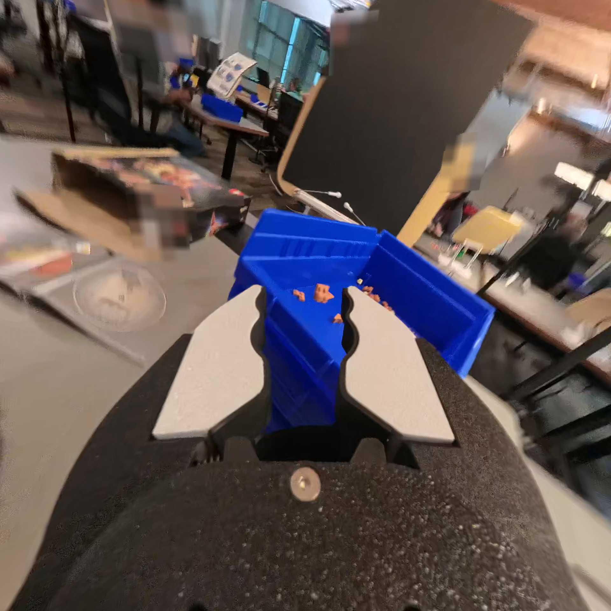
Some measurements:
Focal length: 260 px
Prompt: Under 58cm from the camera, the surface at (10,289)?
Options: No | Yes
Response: Yes

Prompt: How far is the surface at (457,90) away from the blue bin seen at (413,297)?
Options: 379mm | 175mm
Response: 379mm

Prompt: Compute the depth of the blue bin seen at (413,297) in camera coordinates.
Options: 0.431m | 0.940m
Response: 0.431m

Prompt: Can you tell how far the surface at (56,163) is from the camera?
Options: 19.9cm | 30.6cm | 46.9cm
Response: 46.9cm

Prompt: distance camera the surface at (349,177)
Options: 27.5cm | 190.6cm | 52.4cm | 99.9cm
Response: 52.4cm

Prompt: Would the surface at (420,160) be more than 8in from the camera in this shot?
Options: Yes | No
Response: Yes

